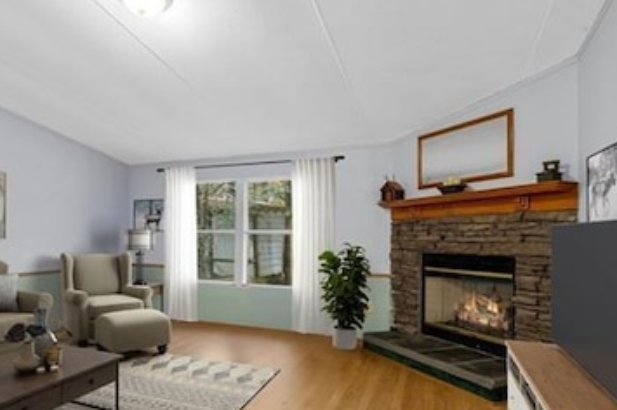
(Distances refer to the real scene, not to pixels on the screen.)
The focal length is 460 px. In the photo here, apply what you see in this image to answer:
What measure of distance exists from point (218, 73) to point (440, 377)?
295cm

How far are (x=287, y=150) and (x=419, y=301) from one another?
2.22m

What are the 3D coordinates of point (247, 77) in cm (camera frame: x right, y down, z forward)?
(-51, -100, 367)

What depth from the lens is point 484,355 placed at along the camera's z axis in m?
3.94

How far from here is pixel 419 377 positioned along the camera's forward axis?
3804 mm

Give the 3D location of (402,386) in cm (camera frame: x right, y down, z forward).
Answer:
(69, 140, 359)

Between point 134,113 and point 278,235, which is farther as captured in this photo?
point 278,235

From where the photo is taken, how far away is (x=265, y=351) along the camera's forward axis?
14.8ft

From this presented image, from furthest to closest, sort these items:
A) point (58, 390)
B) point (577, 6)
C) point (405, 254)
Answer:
point (405, 254)
point (577, 6)
point (58, 390)

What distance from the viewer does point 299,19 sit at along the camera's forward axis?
2.87m

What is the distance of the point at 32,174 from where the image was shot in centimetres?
469

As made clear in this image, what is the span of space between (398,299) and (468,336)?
833 mm

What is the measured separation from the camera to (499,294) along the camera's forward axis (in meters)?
4.01

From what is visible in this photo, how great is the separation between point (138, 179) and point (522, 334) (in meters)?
4.93

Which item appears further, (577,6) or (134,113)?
(134,113)

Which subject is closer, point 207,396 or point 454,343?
point 207,396

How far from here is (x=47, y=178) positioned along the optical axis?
193 inches

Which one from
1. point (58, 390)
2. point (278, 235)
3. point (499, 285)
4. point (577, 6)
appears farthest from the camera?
point (278, 235)

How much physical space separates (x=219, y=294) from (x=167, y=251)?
90 cm

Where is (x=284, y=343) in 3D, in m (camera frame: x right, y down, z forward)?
(-0.29, 1.50, 4.90)

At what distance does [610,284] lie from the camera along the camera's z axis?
1965mm

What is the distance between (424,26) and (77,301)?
3.90m

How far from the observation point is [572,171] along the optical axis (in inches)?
139
